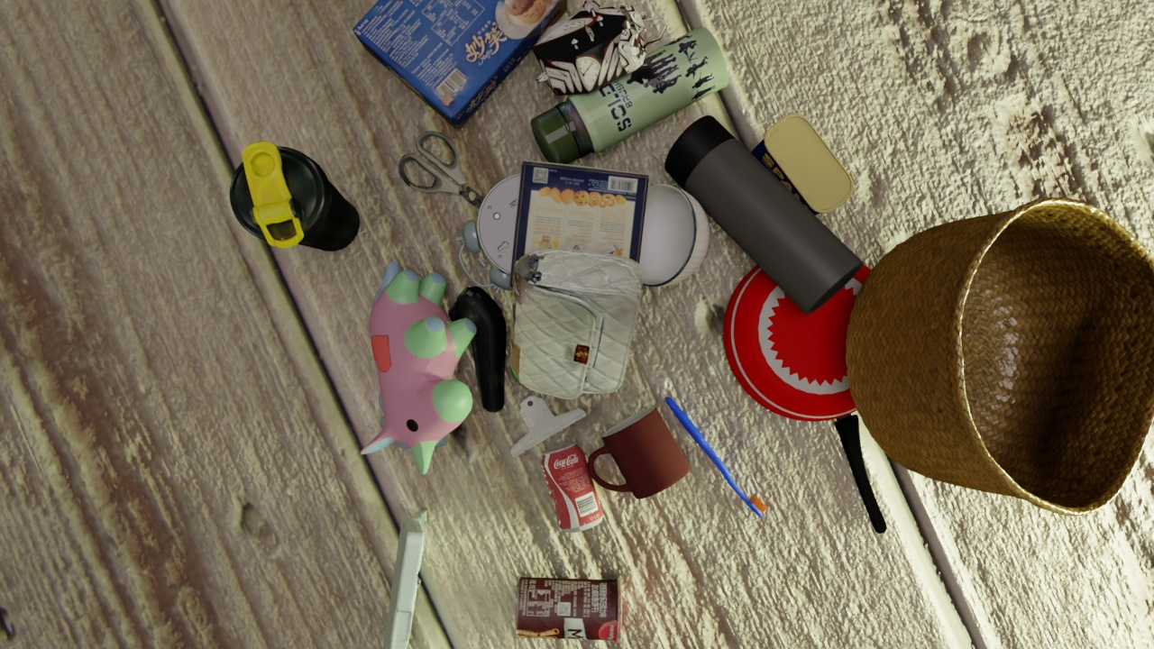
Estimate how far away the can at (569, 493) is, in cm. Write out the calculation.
Edge pixels: (558, 448), (584, 530)
Physical span ≈ 10.2 cm
Span in the image = √((584 − 558)² + (530 − 448)²) = 86 px
Focal length ≈ 830 px
Distance = focal length × physical span / span in the image = 830 × 10.2 / 86 = 98.4 cm
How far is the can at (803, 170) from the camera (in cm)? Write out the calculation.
Edge pixels: (769, 127), (846, 201)
Physical span ≈ 12.4 cm
Span in the image = √((846 − 769)² + (201 − 127)²) = 107 px
Distance = focal length × physical span / span in the image = 830 × 12.4 / 107 = 96.2 cm
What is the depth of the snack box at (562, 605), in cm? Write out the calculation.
Edge pixels: (517, 606), (619, 610)
Physical span ≈ 11.9 cm
Span in the image = √((619 − 517)² + (610 − 606)²) = 102 px
Distance = focal length × physical span / span in the image = 830 × 11.9 / 102 = 96.8 cm
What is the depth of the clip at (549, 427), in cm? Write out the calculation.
Edge pixels: (510, 454), (584, 410)
Physical span ≈ 10.1 cm
Span in the image = √((584 − 510)² + (454 − 410)²) = 86 px
Distance = focal length × physical span / span in the image = 830 × 10.1 / 86 = 97.5 cm
